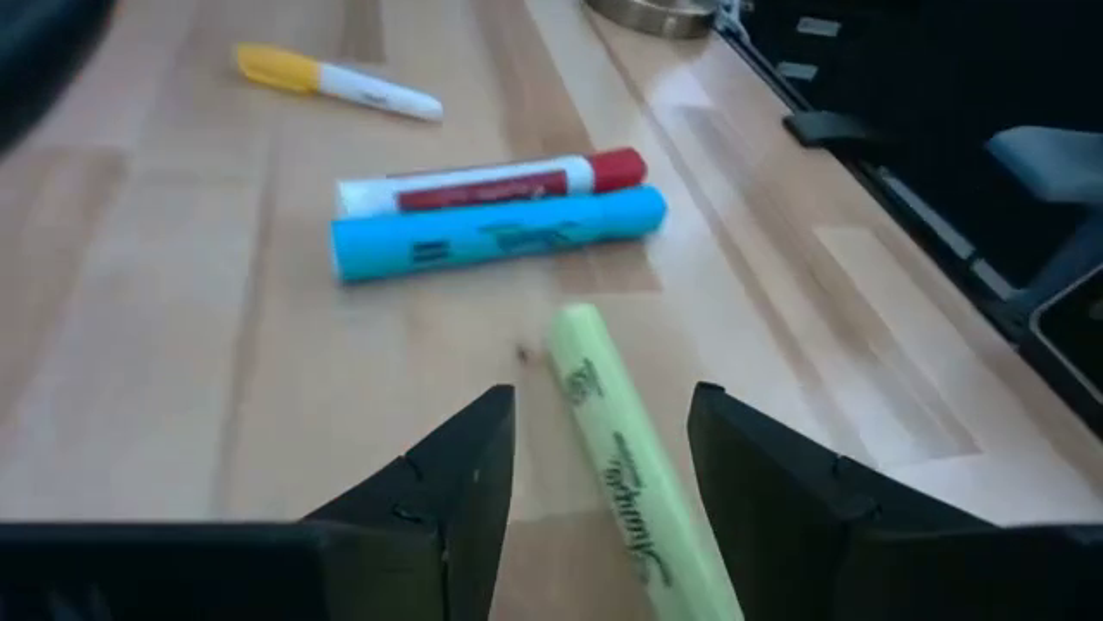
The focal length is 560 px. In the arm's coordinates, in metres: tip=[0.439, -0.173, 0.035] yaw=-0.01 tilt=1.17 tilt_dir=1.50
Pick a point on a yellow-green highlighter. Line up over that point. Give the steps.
Yellow-green highlighter: at (616, 457)
Spot straight below the gripper: (572, 510)
Offset right in the picture ≈ 0.008 m
Offset up in the picture ≈ 0.007 m
Picture right, in the arm's axes = (cos(yaw), sin(yaw)) = (cos(-0.01), sin(-0.01)) = (1.000, -0.010)
Picture up, in the arm's axes = (-sin(yaw), cos(yaw)) = (0.010, 1.000)
Move = offset right × picture right + offset up × picture up = 0.008 × (1.000, -0.010) + 0.007 × (0.010, 1.000) = (0.008, 0.007) m
New position = tip + move = (0.439, -0.173) + (0.008, 0.007) = (0.447, -0.166) m
Length of the move = √(0.008² + 0.007²) = 0.011 m
Already lined up (within 0.02 m)? 0.011 < 0.02, so yes
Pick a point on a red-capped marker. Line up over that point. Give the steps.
Red-capped marker: at (492, 181)
Spot straight below the gripper: (572, 510)
Offset right in the picture ≈ -0.030 m
Offset up in the picture ≈ 0.105 m
Picture right, in the arm's axes = (cos(yaw), sin(yaw)) = (cos(-0.01), sin(-0.01)) = (1.000, -0.010)
Picture up, in the arm's axes = (-sin(yaw), cos(yaw)) = (0.010, 1.000)
Move = offset right × picture right + offset up × picture up = -0.030 × (1.000, -0.010) + 0.105 × (0.010, 1.000) = (-0.029, 0.105) m
New position = tip + move = (0.439, -0.173) + (-0.029, 0.105) = (0.410, -0.068) m
Length of the move = √((-0.029)² + 0.105²) = 0.109 m
Already lined up (within 0.02 m)? 0.109 ≥ 0.02, so no
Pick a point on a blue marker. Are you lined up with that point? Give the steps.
Blue marker: at (500, 233)
Spot straight below the gripper: (572, 510)
Offset right in the picture ≈ -0.026 m
Offset up in the picture ≈ 0.084 m
Picture right, in the arm's axes = (cos(yaw), sin(yaw)) = (cos(-0.01), sin(-0.01)) = (1.000, -0.010)
Picture up, in the arm's axes = (-sin(yaw), cos(yaw)) = (0.010, 1.000)
Move = offset right × picture right + offset up × picture up = -0.026 × (1.000, -0.010) + 0.084 × (0.010, 1.000) = (-0.025, 0.084) m
New position = tip + move = (0.439, -0.173) + (-0.025, 0.084) = (0.414, -0.089) m
Length of the move = √((-0.025)² + 0.084²) = 0.088 m
Lined up (within 0.02 m)? 0.088 ≥ 0.02, so no
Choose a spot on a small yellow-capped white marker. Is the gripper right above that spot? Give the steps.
Small yellow-capped white marker: at (338, 76)
Spot straight below the gripper: (572, 510)
Offset right in the picture ≈ -0.100 m
Offset up in the picture ≈ 0.169 m
Picture right, in the arm's axes = (cos(yaw), sin(yaw)) = (cos(-0.01), sin(-0.01)) = (1.000, -0.010)
Picture up, in the arm's axes = (-sin(yaw), cos(yaw)) = (0.010, 1.000)
Move = offset right × picture right + offset up × picture up = -0.100 × (1.000, -0.010) + 0.169 × (0.010, 1.000) = (-0.098, 0.170) m
New position = tip + move = (0.439, -0.173) + (-0.098, 0.170) = (0.341, -0.003) m
Length of the move = √((-0.098)² + 0.170²) = 0.196 m
Lined up (within 0.02 m)? 0.196 ≥ 0.02, so no
